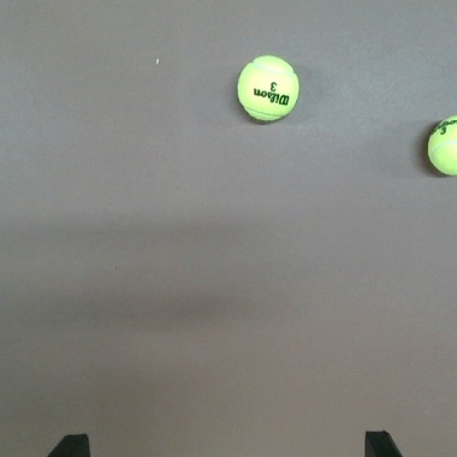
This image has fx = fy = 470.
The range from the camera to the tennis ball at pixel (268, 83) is 496 mm.
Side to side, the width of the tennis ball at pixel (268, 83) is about 66 mm.
